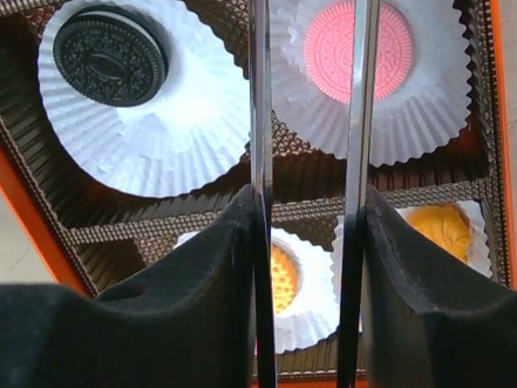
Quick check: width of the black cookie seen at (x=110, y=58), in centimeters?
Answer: Probably around 4.4 centimeters.
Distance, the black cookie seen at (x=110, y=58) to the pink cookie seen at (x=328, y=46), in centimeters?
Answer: 8.9 centimeters
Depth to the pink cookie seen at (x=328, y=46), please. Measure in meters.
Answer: Maybe 0.206 meters.
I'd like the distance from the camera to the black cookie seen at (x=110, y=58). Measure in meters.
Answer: Close to 0.208 meters.
